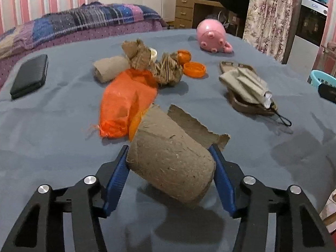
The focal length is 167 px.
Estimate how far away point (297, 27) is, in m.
1.343
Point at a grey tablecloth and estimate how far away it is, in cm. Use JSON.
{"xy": [34, 146], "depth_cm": 14.3}
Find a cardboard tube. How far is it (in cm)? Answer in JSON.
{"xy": [170, 161], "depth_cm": 9.2}
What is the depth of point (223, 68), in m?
0.301
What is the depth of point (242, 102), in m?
0.215
